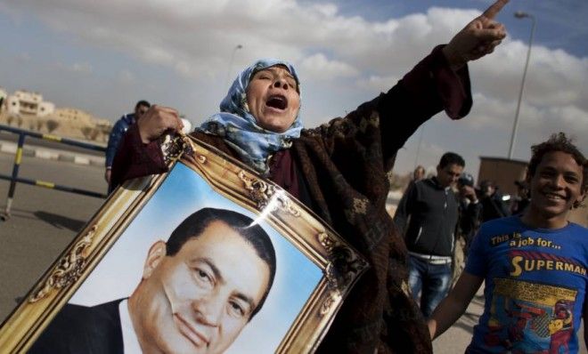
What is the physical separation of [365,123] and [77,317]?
40.8 inches

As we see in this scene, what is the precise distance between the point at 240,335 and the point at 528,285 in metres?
1.33

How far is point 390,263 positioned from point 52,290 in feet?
3.26

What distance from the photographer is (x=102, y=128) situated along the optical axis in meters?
79.6

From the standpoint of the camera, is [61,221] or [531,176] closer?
[531,176]

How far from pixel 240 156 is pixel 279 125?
0.18m

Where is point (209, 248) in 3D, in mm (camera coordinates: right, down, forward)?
(-238, 203, 1705)

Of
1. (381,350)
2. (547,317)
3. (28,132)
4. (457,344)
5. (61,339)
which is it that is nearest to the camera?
(61,339)

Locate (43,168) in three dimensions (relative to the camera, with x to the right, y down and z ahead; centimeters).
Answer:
(-637, -21, 1530)

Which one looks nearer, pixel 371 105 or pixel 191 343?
pixel 191 343

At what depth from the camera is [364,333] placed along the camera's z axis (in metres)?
1.78

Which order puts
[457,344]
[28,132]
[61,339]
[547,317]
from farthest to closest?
[28,132] > [457,344] > [547,317] > [61,339]

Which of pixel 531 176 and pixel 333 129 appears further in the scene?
pixel 531 176

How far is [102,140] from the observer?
221 ft

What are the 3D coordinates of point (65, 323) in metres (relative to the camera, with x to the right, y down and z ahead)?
(-0.59, 0.38, 1.57)

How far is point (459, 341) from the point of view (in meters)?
5.93

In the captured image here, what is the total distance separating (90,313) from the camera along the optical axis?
5.23 feet

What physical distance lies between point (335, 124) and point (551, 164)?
3.53 ft

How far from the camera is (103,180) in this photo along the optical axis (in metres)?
15.8

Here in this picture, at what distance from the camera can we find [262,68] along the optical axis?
87.8 inches

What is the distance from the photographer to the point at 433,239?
5066mm

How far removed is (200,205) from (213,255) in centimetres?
16

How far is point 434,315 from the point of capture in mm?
2635
